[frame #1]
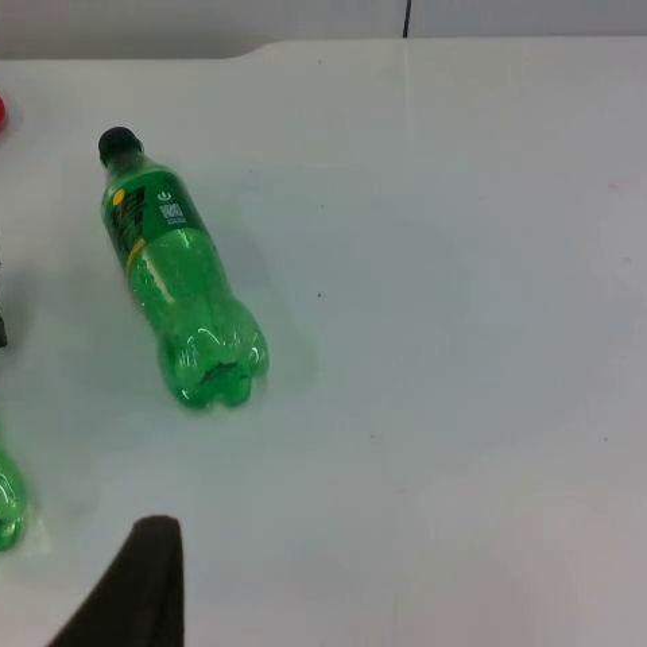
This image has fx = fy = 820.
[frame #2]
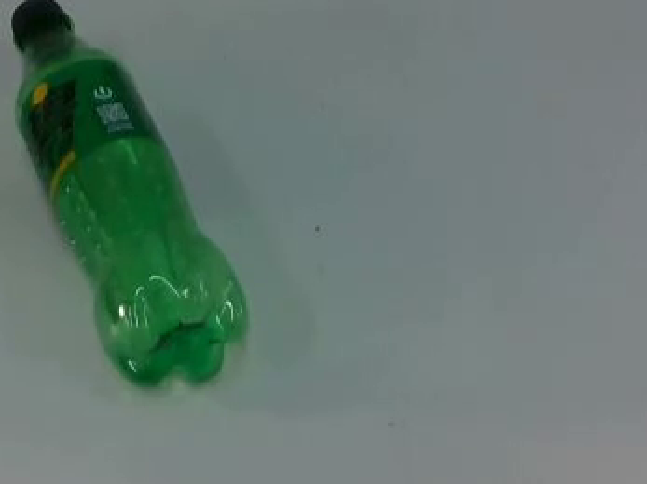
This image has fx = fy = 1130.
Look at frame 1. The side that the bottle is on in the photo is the left.
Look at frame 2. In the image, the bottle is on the left.
